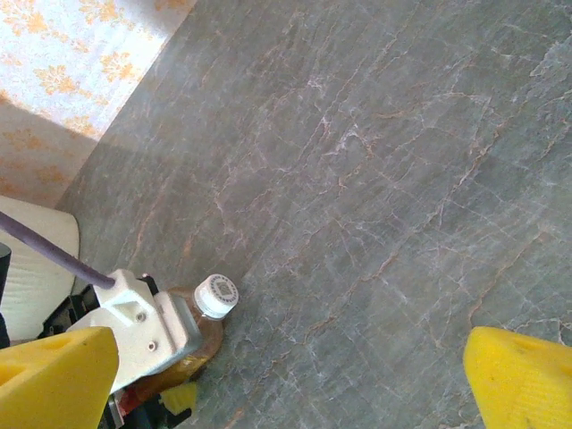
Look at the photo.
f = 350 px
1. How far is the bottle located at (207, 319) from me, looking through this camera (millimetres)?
268 mm.
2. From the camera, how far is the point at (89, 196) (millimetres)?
597 mm.
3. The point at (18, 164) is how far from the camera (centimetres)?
63.3 cm.
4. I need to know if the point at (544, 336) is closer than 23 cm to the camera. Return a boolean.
True
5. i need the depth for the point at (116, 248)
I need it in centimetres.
48.1 cm.
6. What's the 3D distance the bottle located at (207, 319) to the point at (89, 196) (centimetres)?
44.6 cm.
